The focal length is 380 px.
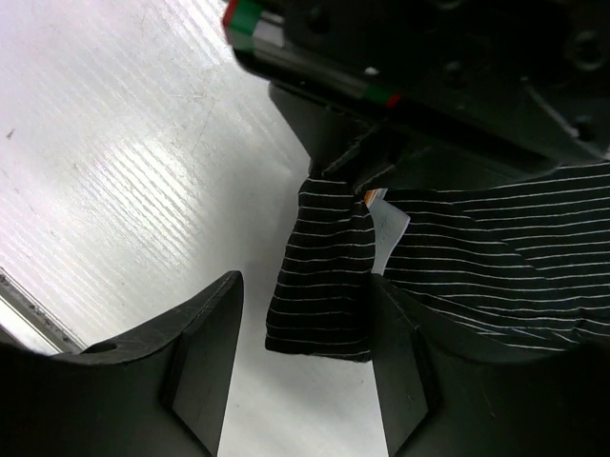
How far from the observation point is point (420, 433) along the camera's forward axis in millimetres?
73

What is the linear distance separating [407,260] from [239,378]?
0.091 metres

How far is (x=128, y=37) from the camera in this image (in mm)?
142

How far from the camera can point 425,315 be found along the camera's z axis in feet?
0.305

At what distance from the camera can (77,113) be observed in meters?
0.144

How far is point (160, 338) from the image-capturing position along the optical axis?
0.260 feet

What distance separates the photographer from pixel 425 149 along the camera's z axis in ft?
0.220

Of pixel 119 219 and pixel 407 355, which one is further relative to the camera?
pixel 119 219

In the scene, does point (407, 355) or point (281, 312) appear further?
point (281, 312)

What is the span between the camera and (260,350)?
168mm

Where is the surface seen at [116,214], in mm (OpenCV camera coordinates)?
(-76, -5, 152)

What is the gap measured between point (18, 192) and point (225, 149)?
0.271ft

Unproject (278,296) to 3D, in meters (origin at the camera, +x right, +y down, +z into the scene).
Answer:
(-0.009, 0.025, 0.136)

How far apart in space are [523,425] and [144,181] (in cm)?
14.6

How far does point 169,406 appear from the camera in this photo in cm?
7.1

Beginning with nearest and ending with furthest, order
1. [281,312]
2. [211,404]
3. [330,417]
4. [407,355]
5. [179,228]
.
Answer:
[407,355], [211,404], [281,312], [179,228], [330,417]

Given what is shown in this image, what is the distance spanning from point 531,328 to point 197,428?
0.150m

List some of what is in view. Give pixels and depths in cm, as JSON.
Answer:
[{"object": "underwear", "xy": [324, 276], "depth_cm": 13.6}]
